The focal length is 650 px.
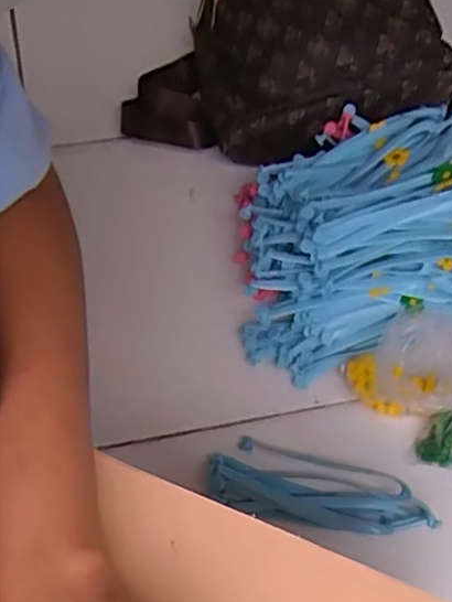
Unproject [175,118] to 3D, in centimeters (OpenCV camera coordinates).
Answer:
(-5.4, -19.1, 77.5)

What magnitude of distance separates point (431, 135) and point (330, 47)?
0.138 metres

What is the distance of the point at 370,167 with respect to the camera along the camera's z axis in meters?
0.655

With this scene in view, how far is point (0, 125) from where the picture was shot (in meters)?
0.293

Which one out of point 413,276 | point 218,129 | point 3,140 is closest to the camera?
point 3,140

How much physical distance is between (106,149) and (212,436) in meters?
0.392

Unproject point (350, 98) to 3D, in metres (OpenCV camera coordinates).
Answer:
(0.127, -0.198, 0.721)

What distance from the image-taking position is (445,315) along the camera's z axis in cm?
61.7

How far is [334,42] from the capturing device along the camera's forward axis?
2.345ft

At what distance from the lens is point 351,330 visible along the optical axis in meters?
0.627

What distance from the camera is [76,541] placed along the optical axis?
0.860 ft

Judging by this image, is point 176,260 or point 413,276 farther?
point 176,260

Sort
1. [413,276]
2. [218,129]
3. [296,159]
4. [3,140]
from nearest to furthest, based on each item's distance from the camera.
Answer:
[3,140] → [413,276] → [296,159] → [218,129]

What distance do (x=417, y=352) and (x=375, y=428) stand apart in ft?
0.274

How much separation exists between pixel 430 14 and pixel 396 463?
0.451 meters

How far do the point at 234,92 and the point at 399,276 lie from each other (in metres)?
0.283

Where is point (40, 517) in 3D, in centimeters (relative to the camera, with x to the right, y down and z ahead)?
(-7.9, 9.1, 26.5)

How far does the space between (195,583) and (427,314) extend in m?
0.398

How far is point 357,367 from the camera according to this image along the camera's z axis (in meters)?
0.628

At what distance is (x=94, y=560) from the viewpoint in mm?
263

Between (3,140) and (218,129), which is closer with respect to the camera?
(3,140)

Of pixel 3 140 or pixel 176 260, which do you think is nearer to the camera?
pixel 3 140

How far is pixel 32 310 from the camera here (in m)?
0.312
